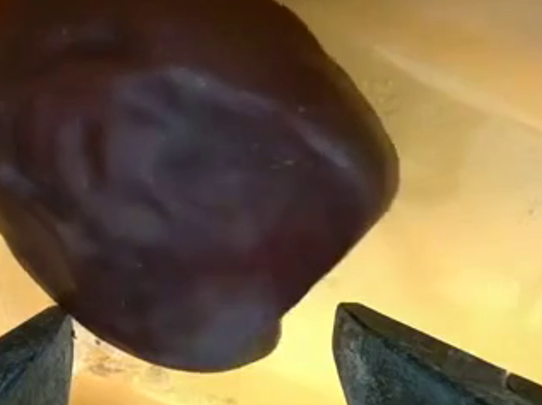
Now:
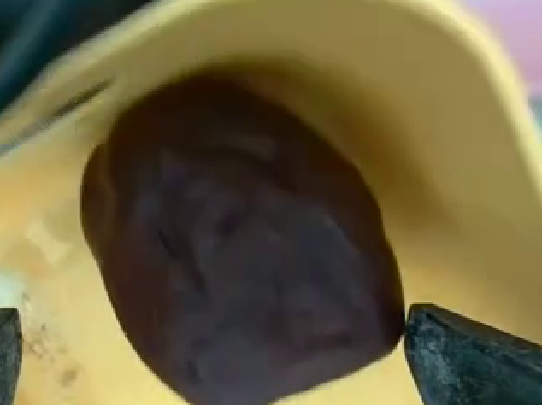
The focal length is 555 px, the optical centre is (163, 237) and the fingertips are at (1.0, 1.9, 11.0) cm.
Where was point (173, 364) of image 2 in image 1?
[131, 338]
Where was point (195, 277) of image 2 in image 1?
[89, 228]
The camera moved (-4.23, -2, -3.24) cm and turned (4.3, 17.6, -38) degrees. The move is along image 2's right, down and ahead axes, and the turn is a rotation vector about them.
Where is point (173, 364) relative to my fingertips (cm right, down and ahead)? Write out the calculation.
Same point in image 1: (131, 338)
Lens distortion: small
Without the rotation = (131, 338) rotated by (-4.3, -17.6, 38) degrees = (-115, 285)
Disparity in x = -115 - 173 = -288 px
Pixels from centre = -115 - 163 = -278 px
Depth = (focal length * move right - pixels from centre * move ahead) / disparity = (555 * (-4.23) - (-278) * (-3.24)) / (-288) = (-2347.65 - 900.72) / (-288) = -3248.37 / (-288) = 11.3 cm
Right of the camera = (x - centre x) * depth / focal length = (173 - 163) * 11.3 / 555 = 0.2 cm
Down from the camera = (y - centre y) * depth / focal length = (364 - 237) * 11.3 / 555 = 2.6 cm
From the fingertips = (right, down, depth) - fingertips = (0.2, 2.6, 11.3) - (1.0, 1.9, 11.0) = (-0.8, 0.7, 0.3) cm
If I closed now, would that point be between the fingertips? yes
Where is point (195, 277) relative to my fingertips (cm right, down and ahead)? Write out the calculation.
Same point in image 1: (89, 228)
Lens distortion: small
Without the rotation = (89, 228) rotated by (-4.3, -17.6, 38) degrees = (-74, 162)
Disparity in x = -74 - 195 = -269 px
Pixels from centre = -74 - 163 = -237 px
Depth = (focal length * move right - pixels from centre * move ahead) / disparity = (555 * (-4.23) - (-237) * (-3.24)) / (-269) = (-2347.65 - 767.88) / (-269) = -3115.53 / (-269) = 11.6 cm
Right of the camera = (x - centre x) * depth / focal length = (195 - 163) * 11.6 / 555 = 0.7 cm
Down from the camera = (y - centre y) * depth / focal length = (277 - 237) * 11.6 / 555 = 0.8 cm
From the fingertips = (right, down, depth) - fingertips = (0.7, 0.8, 11.6) - (1.0, 1.9, 11.0) = (-0.3, -1.1, 0.6) cm
If I closed now, would that point be between the fingertips? maybe
